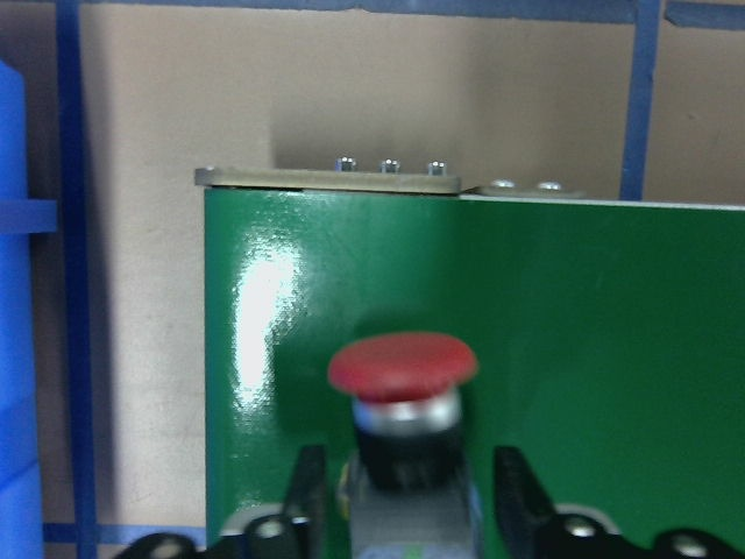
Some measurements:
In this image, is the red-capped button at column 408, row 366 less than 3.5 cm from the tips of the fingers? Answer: Nope.
